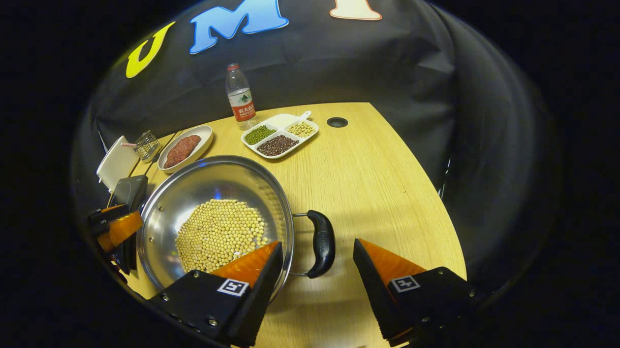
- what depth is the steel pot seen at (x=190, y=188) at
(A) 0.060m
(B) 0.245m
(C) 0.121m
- (B)
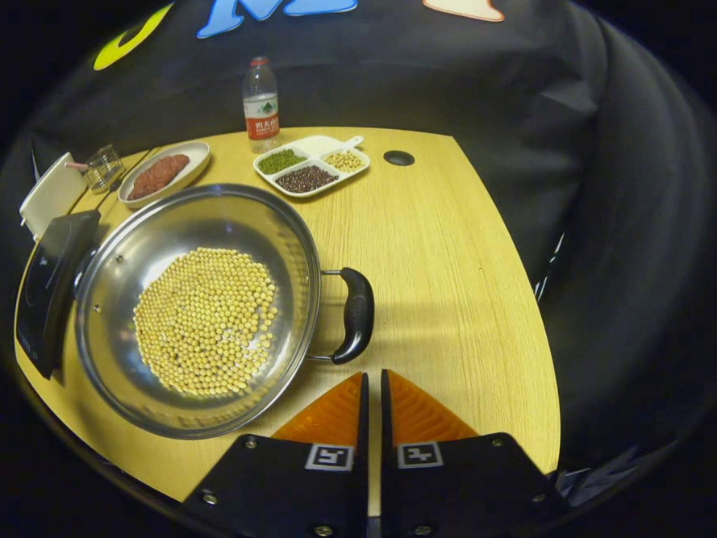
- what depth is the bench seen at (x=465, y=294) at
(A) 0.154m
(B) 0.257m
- (B)
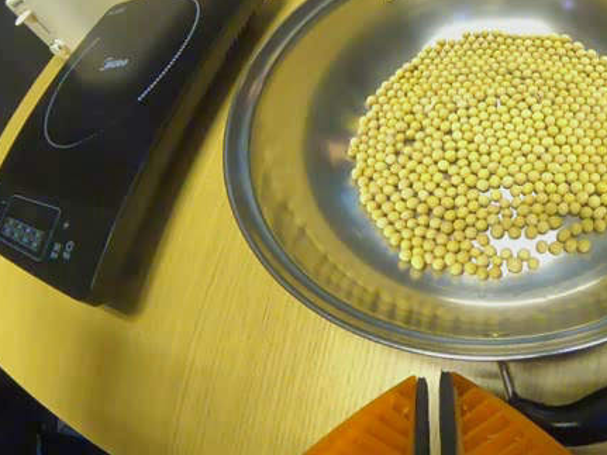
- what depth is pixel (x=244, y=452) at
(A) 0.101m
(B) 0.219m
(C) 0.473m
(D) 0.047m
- (B)
